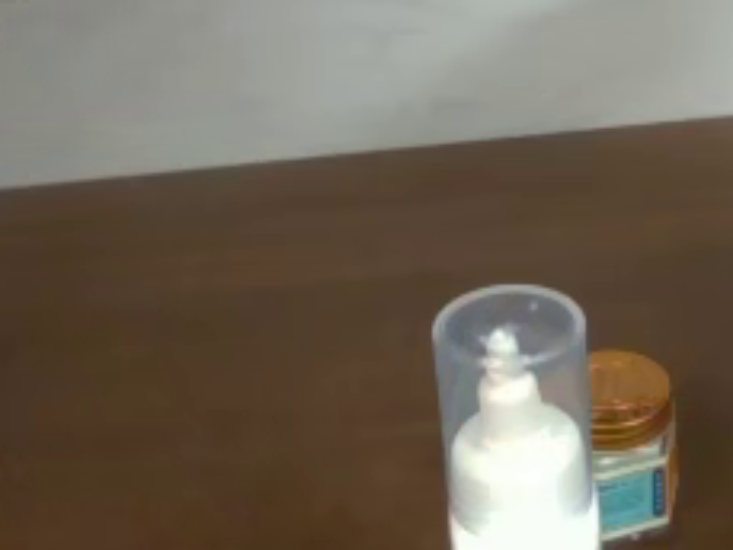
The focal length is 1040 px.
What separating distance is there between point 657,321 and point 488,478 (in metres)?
0.264

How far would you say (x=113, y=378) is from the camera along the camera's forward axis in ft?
1.546

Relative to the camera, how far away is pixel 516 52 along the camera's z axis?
0.601 meters

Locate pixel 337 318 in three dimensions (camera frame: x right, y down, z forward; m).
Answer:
(-0.011, 0.019, 0.480)

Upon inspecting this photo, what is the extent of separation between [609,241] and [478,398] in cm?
32.6

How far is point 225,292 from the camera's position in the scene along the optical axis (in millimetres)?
519

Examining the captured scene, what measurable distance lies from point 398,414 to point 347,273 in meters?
0.121

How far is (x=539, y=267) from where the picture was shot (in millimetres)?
488

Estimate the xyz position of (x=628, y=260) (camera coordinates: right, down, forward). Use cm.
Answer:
(12.4, -0.7, 47.9)

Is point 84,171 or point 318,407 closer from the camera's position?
point 318,407

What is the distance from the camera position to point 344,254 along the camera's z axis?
53.4 centimetres

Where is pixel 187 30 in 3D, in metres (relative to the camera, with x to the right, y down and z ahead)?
(-0.099, -0.141, 0.619)

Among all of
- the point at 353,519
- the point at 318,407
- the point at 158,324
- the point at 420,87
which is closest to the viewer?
the point at 353,519

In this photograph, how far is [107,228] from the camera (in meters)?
0.608

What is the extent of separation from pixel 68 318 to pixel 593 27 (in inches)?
12.69

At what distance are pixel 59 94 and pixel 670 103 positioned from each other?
362mm

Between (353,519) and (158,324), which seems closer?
(353,519)

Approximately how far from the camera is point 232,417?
431mm

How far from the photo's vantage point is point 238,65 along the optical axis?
625 millimetres

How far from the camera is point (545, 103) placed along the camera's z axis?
0.615 meters

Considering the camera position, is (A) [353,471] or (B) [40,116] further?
(B) [40,116]

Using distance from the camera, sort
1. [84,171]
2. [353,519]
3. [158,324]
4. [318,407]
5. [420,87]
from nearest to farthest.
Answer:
1. [353,519]
2. [318,407]
3. [158,324]
4. [420,87]
5. [84,171]

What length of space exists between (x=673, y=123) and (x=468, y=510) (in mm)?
464
